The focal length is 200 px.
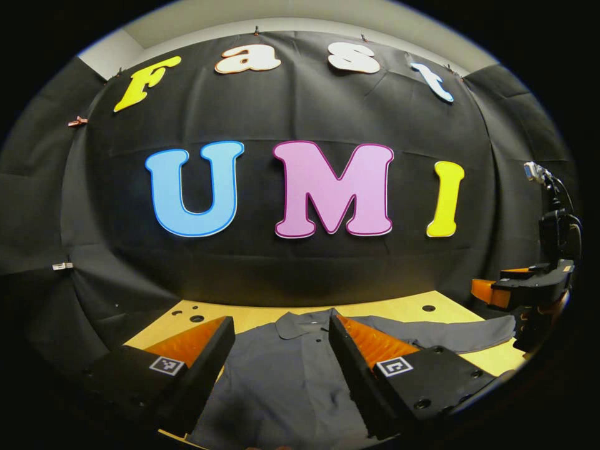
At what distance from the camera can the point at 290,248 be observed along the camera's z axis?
0.596 metres

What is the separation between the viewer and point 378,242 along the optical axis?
1.991 feet

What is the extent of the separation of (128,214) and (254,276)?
20.95 inches

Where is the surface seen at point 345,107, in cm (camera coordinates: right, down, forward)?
(15.1, -41.8, 51.6)

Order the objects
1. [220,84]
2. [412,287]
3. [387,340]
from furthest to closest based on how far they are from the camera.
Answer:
[412,287] → [220,84] → [387,340]

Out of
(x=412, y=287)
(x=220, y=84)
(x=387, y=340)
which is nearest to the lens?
(x=387, y=340)

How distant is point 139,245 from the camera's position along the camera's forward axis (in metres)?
0.555

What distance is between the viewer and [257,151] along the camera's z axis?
527 millimetres

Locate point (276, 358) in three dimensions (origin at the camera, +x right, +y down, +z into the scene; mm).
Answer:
(-49, 372, 387)

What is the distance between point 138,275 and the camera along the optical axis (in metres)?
0.594

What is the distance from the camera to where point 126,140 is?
0.455 meters

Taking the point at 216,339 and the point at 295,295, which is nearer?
the point at 216,339

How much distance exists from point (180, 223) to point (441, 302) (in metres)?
1.018

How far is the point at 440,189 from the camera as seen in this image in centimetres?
56.7

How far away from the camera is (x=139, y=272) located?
23.26 inches

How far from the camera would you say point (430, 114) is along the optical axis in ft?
1.696

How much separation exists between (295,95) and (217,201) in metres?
0.449

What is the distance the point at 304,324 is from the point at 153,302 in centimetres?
63.4

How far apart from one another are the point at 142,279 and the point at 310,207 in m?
0.736

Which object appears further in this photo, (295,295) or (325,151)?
(295,295)

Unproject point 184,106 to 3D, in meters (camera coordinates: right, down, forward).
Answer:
(-0.372, -0.455, 0.470)

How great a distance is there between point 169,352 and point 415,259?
759 millimetres
